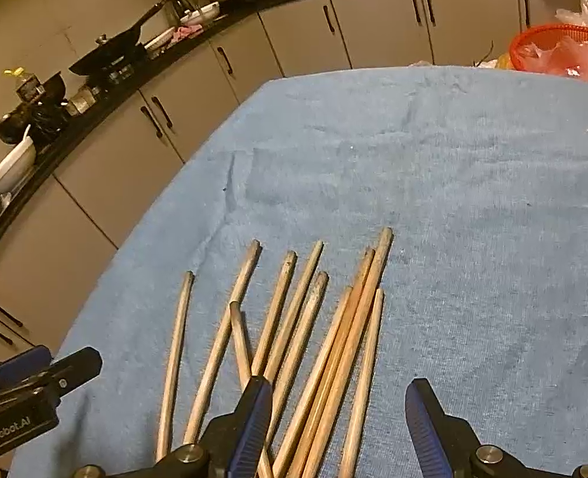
From the camera's viewpoint, the closer of the point at (x=543, y=346) and the point at (x=274, y=11) is the point at (x=543, y=346).
The point at (x=96, y=83) sits 114.9 centimeters from the camera.
Seen from the camera, of the point at (x=43, y=233) and the point at (x=525, y=382) the further one is the point at (x=43, y=233).
Between the point at (x=308, y=412) and the point at (x=331, y=254), the one closer to the camera is the point at (x=308, y=412).
Taking depth into account, the point at (x=525, y=382) and the point at (x=543, y=346) are 2.6 centimeters apart.
The distance of the point at (x=274, y=11) from the point at (x=43, y=233) is about 129.4 centimeters.
The estimated distance from the point at (x=331, y=254) to the point at (x=96, y=83) is 135.1 centimeters.
